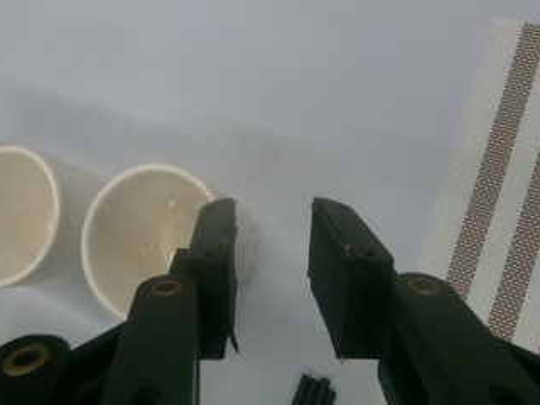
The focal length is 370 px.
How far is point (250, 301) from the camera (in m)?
0.197
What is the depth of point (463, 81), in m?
0.186
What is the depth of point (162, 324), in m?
0.061
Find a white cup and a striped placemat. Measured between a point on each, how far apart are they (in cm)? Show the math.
White cup: pixel (19, 198), depth: about 18.8 cm
Striped placemat: pixel (512, 242), depth: about 17.3 cm
Offset across the image: about 24.4 cm
Depth offset = 18.8 - 17.3 = 1.5 cm
Distance = sqrt(offset across the image^2 + depth offset^2) = sqrt(24.4^2 + 1.5^2) = 24.4 cm
